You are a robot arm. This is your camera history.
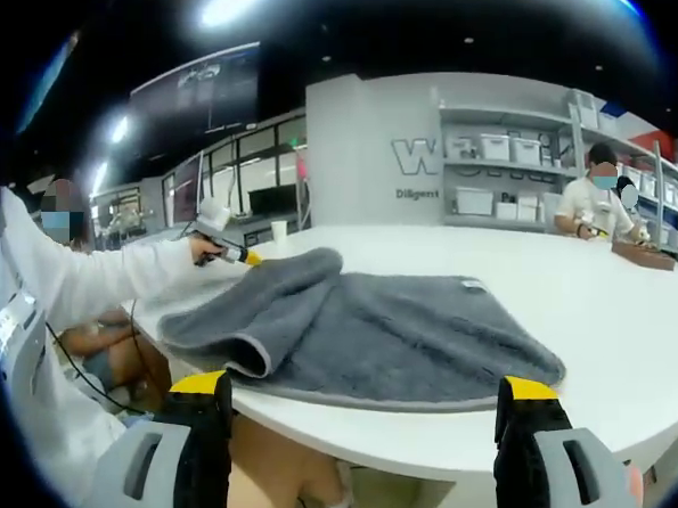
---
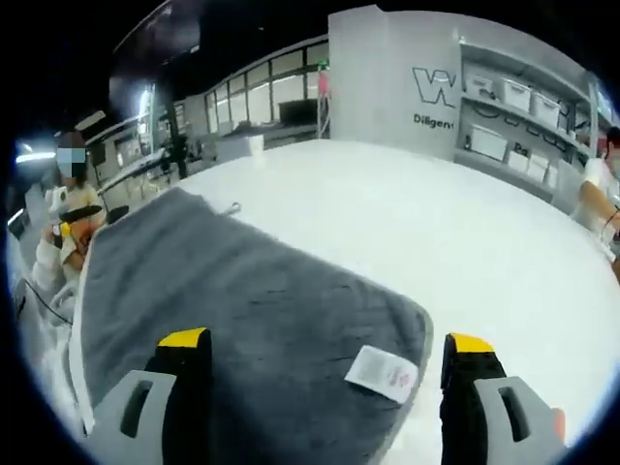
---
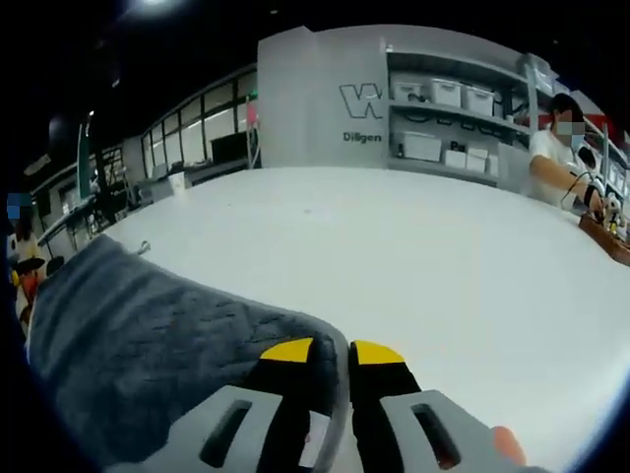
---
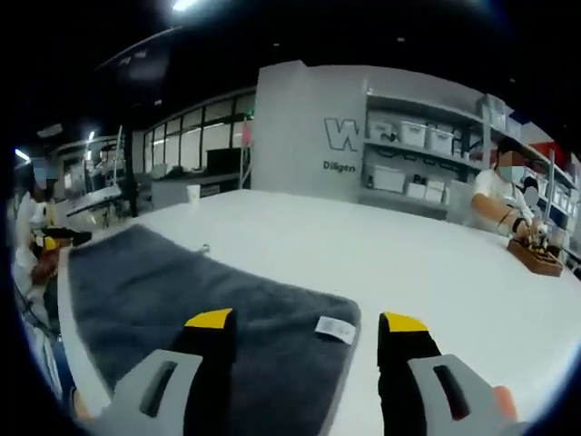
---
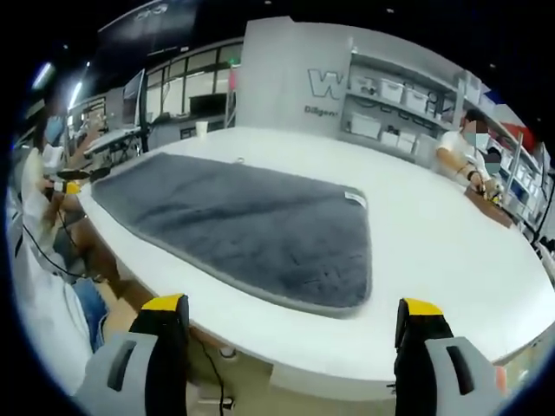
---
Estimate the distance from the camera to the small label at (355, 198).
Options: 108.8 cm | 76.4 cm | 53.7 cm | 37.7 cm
37.7 cm
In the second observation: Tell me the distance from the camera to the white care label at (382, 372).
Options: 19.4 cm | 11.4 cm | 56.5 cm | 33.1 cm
11.4 cm
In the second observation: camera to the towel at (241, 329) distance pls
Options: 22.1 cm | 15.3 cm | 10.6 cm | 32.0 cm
15.3 cm
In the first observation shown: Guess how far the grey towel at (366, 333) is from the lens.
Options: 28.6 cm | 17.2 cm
28.6 cm
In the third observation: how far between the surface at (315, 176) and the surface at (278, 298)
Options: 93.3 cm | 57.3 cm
57.3 cm
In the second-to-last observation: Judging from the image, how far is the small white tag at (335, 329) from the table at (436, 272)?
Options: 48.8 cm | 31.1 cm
31.1 cm
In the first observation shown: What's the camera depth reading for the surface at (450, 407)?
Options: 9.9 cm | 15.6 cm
15.6 cm
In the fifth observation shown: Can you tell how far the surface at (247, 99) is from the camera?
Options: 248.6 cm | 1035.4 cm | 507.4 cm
248.6 cm
